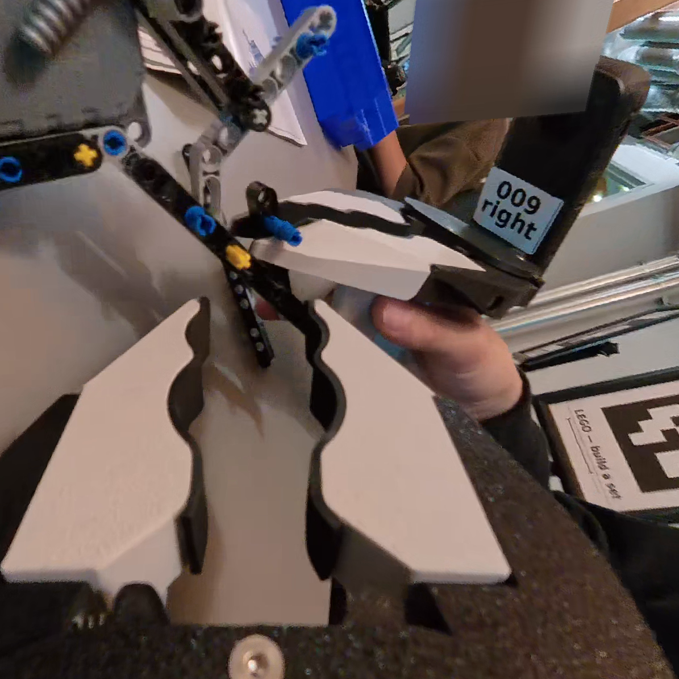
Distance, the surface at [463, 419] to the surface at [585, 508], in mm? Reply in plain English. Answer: The direct distance between the surface at [463, 419] and the surface at [585, 508] works out to 384 mm.
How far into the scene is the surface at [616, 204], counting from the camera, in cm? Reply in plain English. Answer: The distance from the camera to the surface at [616, 204] is 397.3 cm.
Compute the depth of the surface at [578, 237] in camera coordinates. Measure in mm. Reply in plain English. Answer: The estimated depth of the surface at [578, 237] from the camera is 4073 mm.
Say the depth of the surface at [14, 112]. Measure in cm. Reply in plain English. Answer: In camera coordinates, the surface at [14, 112] has a depth of 8.7 cm.
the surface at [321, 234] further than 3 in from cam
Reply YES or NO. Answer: YES
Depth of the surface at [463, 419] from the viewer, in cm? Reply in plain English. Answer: The surface at [463, 419] appears at a camera distance of 9.5 cm.
